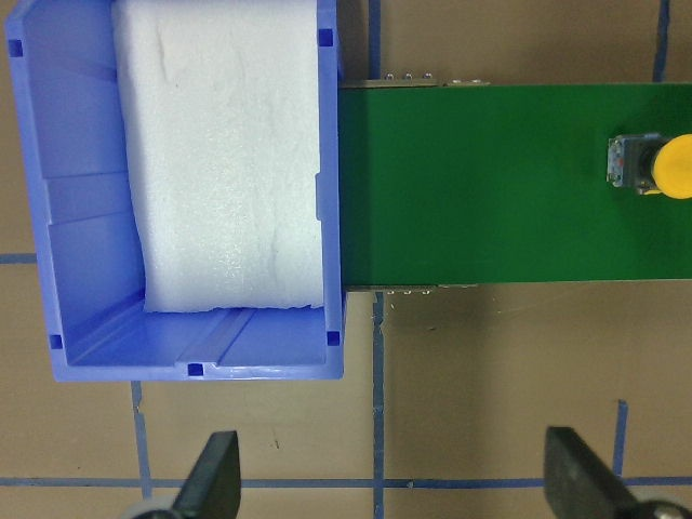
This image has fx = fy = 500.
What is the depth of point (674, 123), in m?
0.37
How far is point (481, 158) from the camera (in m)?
0.38
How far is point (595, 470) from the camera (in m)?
0.12
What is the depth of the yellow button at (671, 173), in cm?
30.7
